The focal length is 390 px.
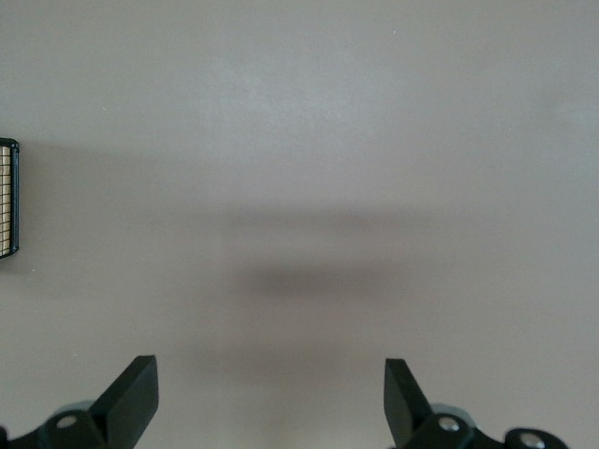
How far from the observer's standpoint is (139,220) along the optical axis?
1.765 ft

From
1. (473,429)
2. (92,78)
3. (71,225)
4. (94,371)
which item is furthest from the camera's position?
(94,371)

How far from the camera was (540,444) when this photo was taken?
0.09 meters

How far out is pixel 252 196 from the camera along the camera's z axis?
0.53 m

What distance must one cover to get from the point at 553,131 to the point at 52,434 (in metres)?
0.61

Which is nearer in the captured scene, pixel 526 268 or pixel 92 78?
pixel 92 78

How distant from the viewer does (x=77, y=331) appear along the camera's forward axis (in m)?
0.57

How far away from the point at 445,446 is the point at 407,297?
482mm

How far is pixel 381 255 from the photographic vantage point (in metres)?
0.55

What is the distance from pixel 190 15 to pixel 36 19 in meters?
0.20

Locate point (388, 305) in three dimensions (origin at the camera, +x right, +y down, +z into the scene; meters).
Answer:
(0.130, 0.118, 0.562)

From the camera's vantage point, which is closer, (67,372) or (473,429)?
(473,429)

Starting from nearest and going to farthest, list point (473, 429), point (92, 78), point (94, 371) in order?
point (473, 429) < point (92, 78) < point (94, 371)

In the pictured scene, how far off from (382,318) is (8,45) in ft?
2.04

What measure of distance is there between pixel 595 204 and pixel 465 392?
13.07 inches

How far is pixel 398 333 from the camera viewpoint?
1.869 ft

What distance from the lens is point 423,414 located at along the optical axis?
11.4 cm

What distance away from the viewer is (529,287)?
55.8 cm

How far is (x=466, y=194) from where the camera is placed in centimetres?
53.3

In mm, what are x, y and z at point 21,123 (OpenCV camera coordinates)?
(-371, -135, 513)

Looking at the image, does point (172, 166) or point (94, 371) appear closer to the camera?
point (172, 166)

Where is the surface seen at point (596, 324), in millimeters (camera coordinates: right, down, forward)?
(443, 149, 569)

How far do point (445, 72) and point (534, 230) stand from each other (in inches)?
10.00
